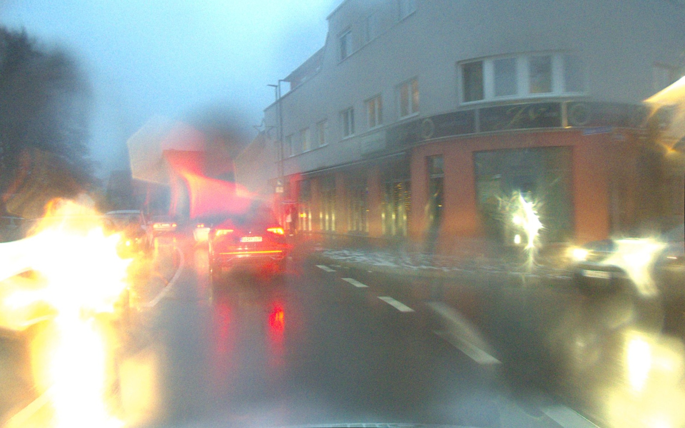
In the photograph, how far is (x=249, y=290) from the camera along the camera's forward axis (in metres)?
13.1

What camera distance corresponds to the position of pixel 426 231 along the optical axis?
20347mm

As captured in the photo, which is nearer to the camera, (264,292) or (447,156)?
(264,292)

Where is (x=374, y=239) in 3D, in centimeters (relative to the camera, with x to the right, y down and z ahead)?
(112, 116, 2455)

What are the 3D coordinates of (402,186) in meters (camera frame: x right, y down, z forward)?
(2.08, -0.90, 22.15)

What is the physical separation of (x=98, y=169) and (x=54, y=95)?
935 cm

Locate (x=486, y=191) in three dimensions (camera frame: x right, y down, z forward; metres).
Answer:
(4.50, -0.60, 18.69)

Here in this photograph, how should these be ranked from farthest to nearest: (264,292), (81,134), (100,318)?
1. (81,134)
2. (264,292)
3. (100,318)

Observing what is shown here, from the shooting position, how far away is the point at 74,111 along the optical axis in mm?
51104

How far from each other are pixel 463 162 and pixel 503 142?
4.69 feet

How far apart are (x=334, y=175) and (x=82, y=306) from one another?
21.5m

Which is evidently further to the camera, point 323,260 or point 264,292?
point 323,260

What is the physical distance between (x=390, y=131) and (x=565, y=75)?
22.7 ft

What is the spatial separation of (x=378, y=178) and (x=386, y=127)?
220cm

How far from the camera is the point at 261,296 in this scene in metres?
13.1

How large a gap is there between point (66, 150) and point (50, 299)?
1710 inches

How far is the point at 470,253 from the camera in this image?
740 inches

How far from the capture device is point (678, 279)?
903 centimetres

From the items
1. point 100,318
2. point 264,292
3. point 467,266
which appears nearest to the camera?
point 100,318

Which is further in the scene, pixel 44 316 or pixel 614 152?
pixel 614 152

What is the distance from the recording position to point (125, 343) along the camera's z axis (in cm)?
679

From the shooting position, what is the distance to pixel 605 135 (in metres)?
15.2

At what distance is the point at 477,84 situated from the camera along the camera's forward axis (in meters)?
20.0
